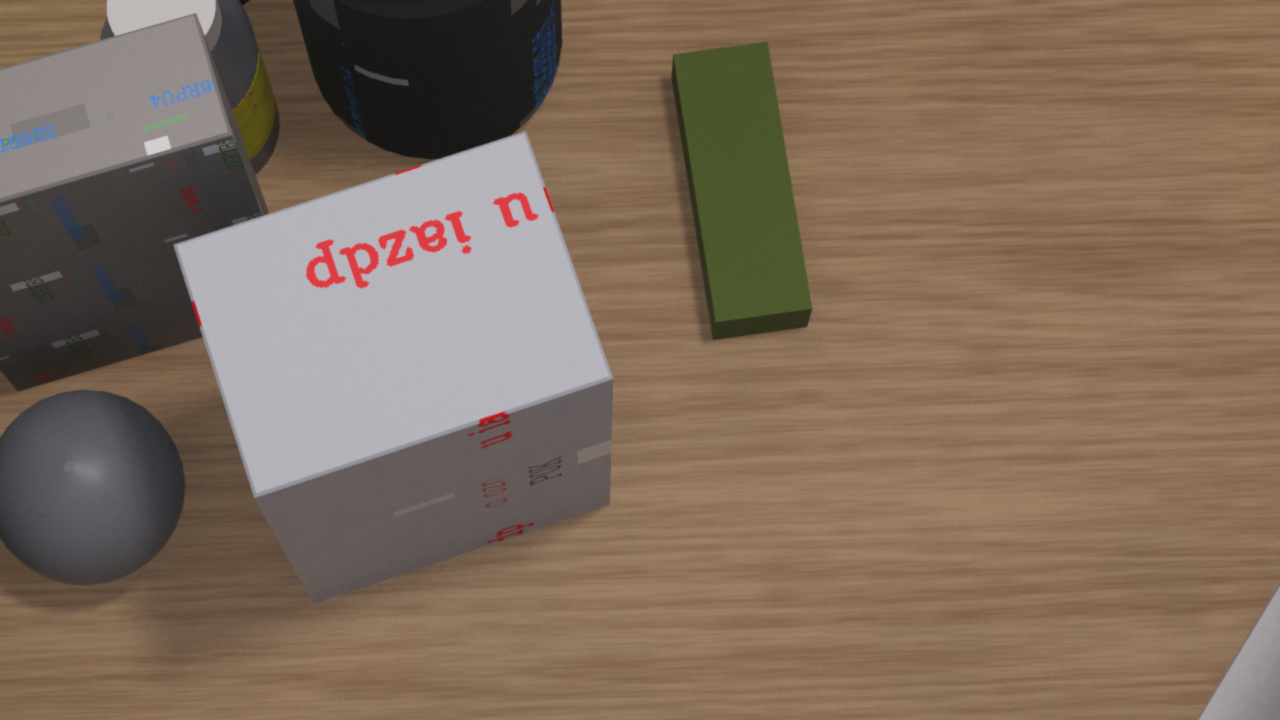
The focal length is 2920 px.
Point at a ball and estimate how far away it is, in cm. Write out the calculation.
Location: (88, 487)
Edge pixels: (93, 391), (93, 584)
Size in pixels = 584 - 391 = 193 px
Physical size ~ 5.5 cm
Depth = focal length * physical size / size in pixels = 2920 * 5.5 / 193 = 83.2 cm
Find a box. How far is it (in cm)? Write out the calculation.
Location: (407, 366)
Edge pixels: (232, 428), (588, 309)
Size in pixels = sqrt((588 - 232)**2 + (428 - 309)**2) = 375 px
Physical size ~ 9.3 cm
Depth = focal length * physical size / size in pixels = 2920 * 9.3 / 375 = 72.4 cm
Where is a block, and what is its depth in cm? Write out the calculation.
Location: (740, 191)
Edge pixels: (718, 48), (763, 332)
Size in pixels = sqrt((763 - 718)**2 + (332 - 48)**2) = 288 px
Physical size ~ 8.8 cm
Depth = focal length * physical size / size in pixels = 2920 * 8.8 / 288 = 89.2 cm
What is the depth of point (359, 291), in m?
0.729
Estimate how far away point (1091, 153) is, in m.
0.908
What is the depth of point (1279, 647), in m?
0.863
